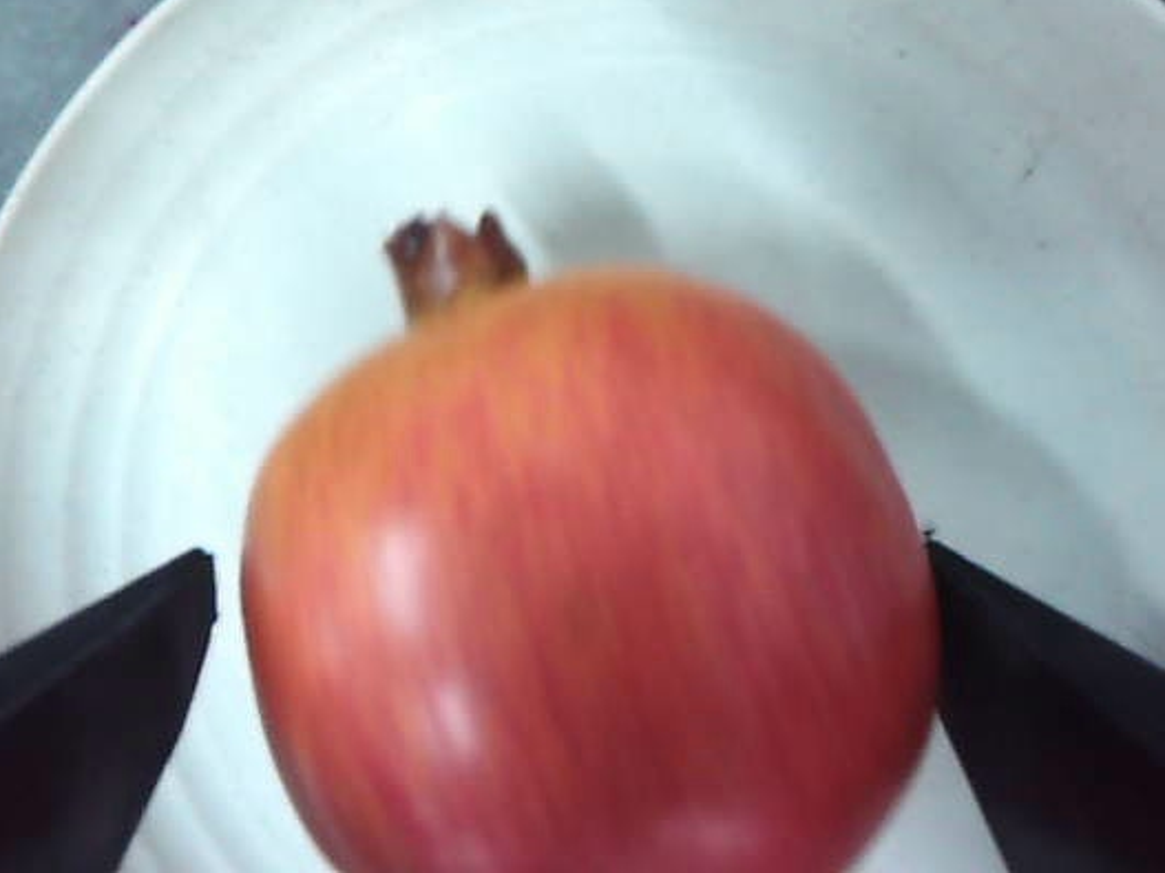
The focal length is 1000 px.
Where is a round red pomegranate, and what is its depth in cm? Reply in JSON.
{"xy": [586, 595], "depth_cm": 8.4}
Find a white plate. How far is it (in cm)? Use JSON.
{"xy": [790, 65], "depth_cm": 15.4}
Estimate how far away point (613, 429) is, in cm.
9.0
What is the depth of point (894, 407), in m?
0.15
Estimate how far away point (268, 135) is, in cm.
16.1
